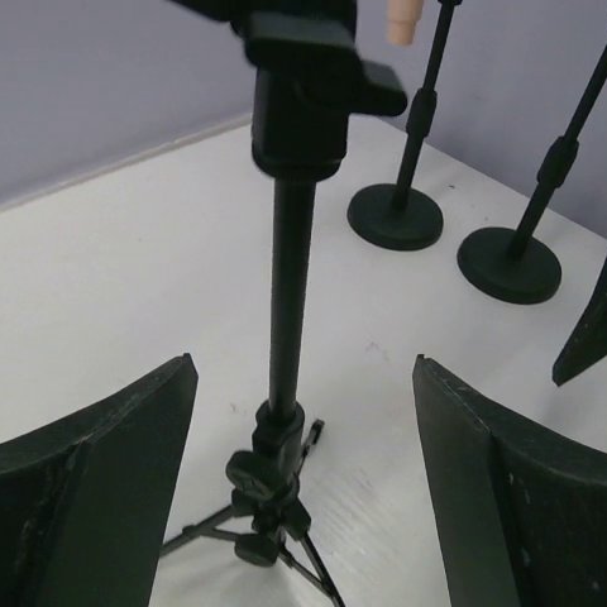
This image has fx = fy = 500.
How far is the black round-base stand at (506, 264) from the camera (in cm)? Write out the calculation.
Actual size ≈ 10.5 cm
Opposite edges: (461, 247), (558, 285)
Size in pixels = sqrt((558 - 461)^2 + (285 - 247)^2) = 104 px
Distance = focal length * actual size / size in pixels = 500 * 10.5 / 104 = 50.5 cm
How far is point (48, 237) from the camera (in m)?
0.49
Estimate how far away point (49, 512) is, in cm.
7.3
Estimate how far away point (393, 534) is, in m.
0.33
